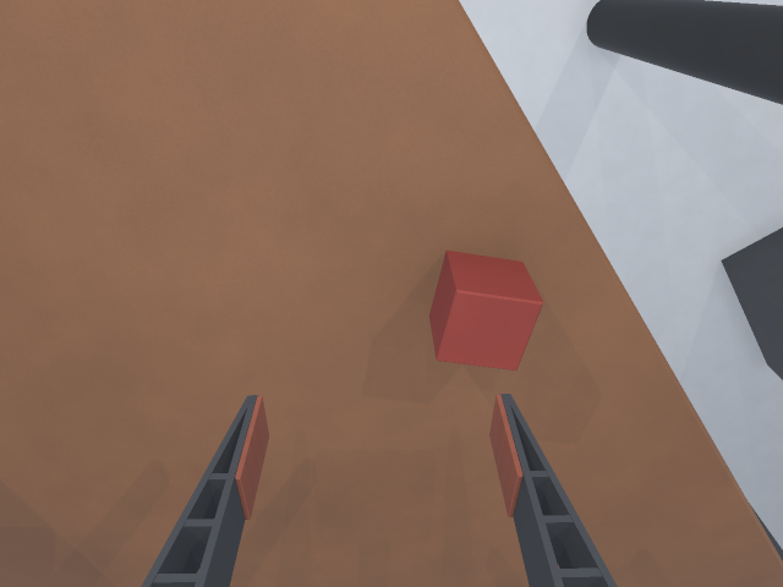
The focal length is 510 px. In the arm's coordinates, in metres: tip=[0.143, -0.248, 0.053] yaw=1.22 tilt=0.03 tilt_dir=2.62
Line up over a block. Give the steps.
Block: pixel (483, 311)
Spot straight below the gripper: (378, 290)
Gap right in the image ≈ 0.034 m
Gap up in the image ≈ 0.010 m, ignoring height (the point only appears below the landing spot because of the viewpoint)
Image right, in the arm's axes = (cos(yaw), sin(yaw)) = (cos(1.22), sin(1.22)) = (0.344, 0.939)
Image up, in the arm's axes = (-sin(yaw), cos(yaw)) = (-0.939, 0.344)
Move = gap right * image right + gap up * image up = 0.034 * (0.344, 0.939) + 0.010 * (-0.939, 0.344) = (0.002, 0.035) m
Target = tip + move = (0.143, -0.248) + (0.002, 0.035) = (0.145, -0.213) m
Length of the move = sqrt(0.002^2 + 0.035^2) = 0.035 m
Lined up before the move (within 0.02 m)? 0.035 >= 0.02, so no
